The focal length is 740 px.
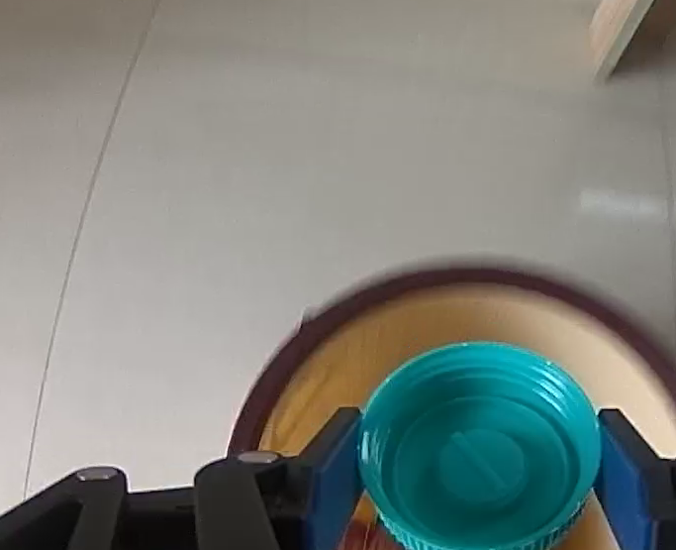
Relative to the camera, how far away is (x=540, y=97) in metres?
1.005

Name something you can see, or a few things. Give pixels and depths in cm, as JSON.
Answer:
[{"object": "bin", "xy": [654, 354], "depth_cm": 35.2}, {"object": "teal cap", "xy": [478, 458], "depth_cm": 14.1}]

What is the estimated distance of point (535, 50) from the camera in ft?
3.401

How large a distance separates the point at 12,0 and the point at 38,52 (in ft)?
0.430

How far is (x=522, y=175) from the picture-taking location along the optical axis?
95.8 cm

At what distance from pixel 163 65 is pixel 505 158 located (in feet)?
1.627

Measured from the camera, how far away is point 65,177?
3.063 feet

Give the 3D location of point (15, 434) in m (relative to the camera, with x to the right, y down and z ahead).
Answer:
(-0.392, 0.188, 0.814)

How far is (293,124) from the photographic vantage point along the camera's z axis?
97.3cm

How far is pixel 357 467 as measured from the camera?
0.443ft

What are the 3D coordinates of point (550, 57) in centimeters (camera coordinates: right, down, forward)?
(31.0, -32.4, 103.4)

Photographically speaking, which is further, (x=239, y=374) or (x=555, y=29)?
(x=555, y=29)

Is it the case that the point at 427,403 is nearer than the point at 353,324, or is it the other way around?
the point at 427,403

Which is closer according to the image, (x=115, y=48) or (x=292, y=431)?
(x=292, y=431)

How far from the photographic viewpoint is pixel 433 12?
1052 millimetres

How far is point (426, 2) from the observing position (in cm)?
106.0

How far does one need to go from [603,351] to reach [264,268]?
57.3 cm

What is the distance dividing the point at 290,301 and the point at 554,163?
0.405 m
